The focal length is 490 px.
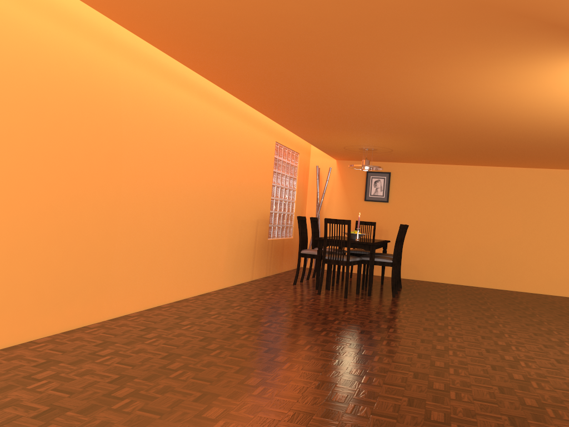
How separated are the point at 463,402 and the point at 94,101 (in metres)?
2.64

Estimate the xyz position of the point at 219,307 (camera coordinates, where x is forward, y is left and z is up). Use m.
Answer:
(4.05, 0.54, -0.77)

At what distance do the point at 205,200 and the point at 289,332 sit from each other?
1.66m

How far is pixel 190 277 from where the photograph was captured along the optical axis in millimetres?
4359

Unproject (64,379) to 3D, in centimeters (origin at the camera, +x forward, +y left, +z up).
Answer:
(217, 97, -73)

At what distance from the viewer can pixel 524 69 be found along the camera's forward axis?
9.02 feet

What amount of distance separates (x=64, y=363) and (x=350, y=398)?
1366 millimetres

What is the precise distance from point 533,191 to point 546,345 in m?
3.76

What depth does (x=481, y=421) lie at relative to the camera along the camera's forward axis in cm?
207

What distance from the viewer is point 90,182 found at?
3.06 meters

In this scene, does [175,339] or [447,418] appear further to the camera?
[175,339]

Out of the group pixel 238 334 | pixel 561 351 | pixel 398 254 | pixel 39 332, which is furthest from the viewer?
pixel 398 254

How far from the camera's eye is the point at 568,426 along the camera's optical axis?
2.09 m

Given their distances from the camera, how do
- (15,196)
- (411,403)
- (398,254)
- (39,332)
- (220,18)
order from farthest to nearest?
(398,254), (39,332), (15,196), (220,18), (411,403)

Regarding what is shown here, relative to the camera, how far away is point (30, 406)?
73.3 inches

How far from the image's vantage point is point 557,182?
22.0 ft

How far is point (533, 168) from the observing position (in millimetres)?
6796

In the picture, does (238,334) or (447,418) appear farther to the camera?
(238,334)

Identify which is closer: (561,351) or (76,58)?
(76,58)

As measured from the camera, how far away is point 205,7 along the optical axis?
2254mm

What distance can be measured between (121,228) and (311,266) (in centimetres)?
326

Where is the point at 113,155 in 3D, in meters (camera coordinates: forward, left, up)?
(3.24, 1.13, 0.38)

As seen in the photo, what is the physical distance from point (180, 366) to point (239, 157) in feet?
9.95
